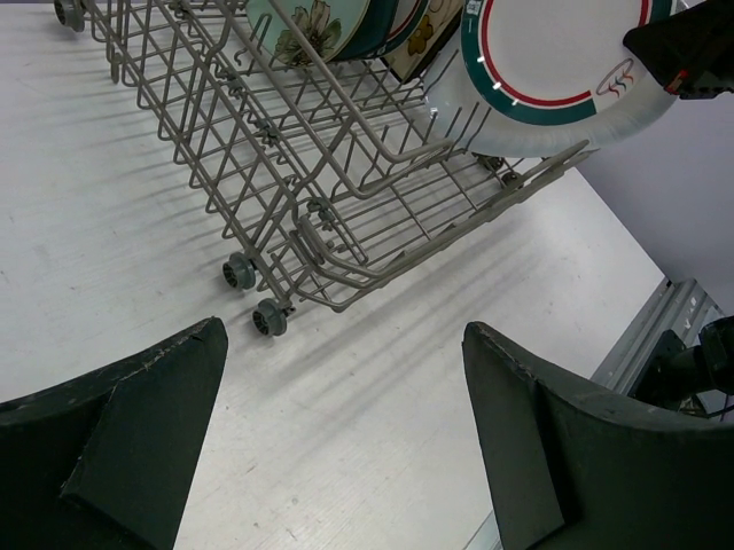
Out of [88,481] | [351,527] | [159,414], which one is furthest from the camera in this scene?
[351,527]

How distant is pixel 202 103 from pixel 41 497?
495 mm

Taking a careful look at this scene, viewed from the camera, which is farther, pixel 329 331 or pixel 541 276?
pixel 541 276

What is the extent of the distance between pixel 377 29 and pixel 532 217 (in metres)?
0.374

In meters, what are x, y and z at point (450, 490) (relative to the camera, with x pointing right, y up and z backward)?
(0.088, -0.204, -0.431)

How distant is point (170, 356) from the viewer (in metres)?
0.109

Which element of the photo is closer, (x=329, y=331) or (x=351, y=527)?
(x=351, y=527)

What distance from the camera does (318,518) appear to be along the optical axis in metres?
0.368

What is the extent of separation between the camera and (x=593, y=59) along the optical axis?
1.523 ft

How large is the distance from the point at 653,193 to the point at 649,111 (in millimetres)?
423

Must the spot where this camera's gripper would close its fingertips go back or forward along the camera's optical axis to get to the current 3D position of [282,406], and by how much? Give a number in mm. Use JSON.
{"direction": "forward", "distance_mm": 247}

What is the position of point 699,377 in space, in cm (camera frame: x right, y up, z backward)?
(46.2, -13.3, -60.4)

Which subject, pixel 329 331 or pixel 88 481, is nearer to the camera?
pixel 88 481

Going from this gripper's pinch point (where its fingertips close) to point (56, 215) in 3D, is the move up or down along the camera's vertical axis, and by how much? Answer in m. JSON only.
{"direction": "up", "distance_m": 0.071}

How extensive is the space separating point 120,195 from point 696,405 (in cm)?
82.2

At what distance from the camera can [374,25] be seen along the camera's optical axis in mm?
495

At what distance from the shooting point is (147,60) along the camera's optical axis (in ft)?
1.589

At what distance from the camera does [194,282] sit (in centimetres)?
41.1

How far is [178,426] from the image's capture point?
113mm

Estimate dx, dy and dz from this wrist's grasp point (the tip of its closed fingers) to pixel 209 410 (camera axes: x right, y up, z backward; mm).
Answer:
(-40, -23, 12)

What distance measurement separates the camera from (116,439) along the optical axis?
8.5 centimetres

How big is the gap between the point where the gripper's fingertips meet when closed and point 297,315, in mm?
300

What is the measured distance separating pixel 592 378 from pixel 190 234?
0.531m

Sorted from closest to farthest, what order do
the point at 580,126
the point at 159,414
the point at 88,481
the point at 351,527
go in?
the point at 88,481, the point at 159,414, the point at 351,527, the point at 580,126

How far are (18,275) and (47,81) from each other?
21.3 cm

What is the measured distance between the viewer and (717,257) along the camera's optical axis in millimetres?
808

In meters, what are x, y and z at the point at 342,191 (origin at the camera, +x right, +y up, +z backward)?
(-0.019, 0.104, -0.535)
